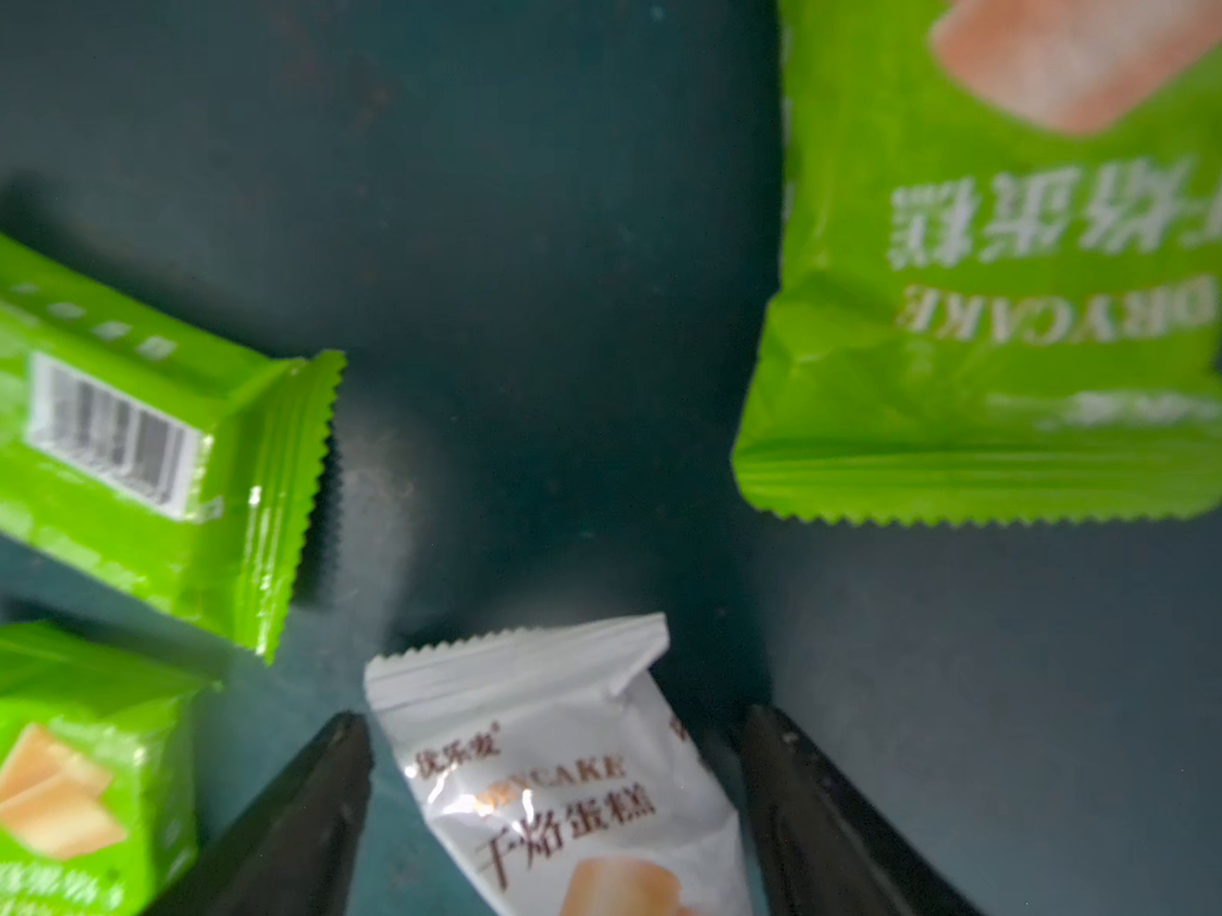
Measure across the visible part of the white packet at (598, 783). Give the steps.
Actual size ≈ 4.2 cm
Edge pixels: (423, 811), (706, 767)
Size in pixels = √((706 − 423)² + (811 − 767)²) = 286 px
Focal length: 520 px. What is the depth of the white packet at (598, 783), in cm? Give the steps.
Distance from the camera = focal length × actual size / size in pixels = 520 × 4.2 / 286 = 7.6 cm
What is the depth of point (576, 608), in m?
0.094
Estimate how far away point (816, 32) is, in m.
0.061
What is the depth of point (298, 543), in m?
0.084
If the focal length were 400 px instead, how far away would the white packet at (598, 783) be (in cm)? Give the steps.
Distance from the camera = focal length × actual size / size in pixels = 400 × 4.2 / 286 = 5.9 cm
